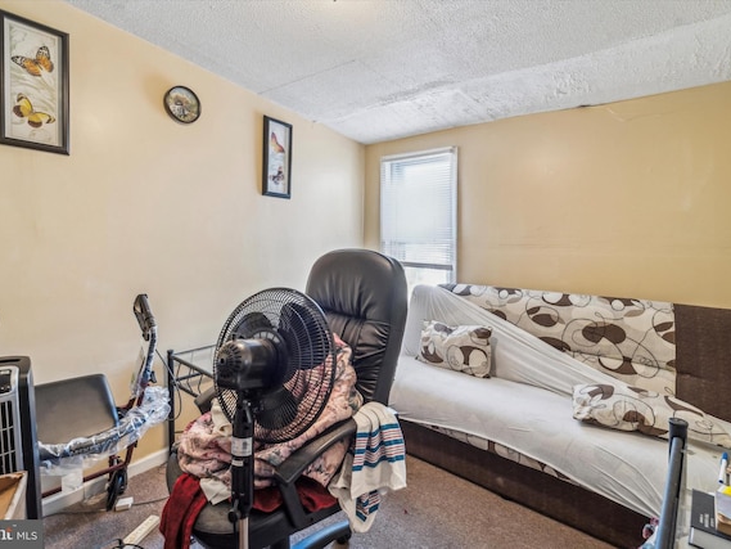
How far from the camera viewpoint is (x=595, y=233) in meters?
2.40

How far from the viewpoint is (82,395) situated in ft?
4.98

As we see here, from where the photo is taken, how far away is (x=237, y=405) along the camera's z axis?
908mm

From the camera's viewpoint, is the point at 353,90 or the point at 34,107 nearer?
the point at 34,107

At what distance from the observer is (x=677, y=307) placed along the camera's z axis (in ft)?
6.60

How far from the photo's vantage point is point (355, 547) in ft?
5.06

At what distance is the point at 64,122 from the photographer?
1603 millimetres

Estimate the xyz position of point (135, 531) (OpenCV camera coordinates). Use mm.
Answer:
(-983, 1098, 1544)

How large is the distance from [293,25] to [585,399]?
7.45ft

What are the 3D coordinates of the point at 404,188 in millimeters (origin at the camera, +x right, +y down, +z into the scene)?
(346, -773, 3255)

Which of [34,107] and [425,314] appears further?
[425,314]

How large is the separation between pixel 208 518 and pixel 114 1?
206cm

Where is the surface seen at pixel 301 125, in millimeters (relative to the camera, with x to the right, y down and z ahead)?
(-491, -1137, 2763)

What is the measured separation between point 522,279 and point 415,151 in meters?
1.42

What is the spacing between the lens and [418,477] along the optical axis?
2041 mm

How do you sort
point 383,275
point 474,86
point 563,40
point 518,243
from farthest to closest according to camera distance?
point 518,243 > point 474,86 > point 563,40 > point 383,275

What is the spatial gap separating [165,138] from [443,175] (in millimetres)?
2059

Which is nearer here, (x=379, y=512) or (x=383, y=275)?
(x=383, y=275)

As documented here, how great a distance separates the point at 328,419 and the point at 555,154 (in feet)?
7.82

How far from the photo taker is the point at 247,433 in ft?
2.98

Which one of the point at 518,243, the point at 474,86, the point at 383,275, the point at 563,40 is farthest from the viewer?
the point at 518,243

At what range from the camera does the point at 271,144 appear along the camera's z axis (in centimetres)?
250

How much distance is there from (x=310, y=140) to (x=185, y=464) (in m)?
2.38
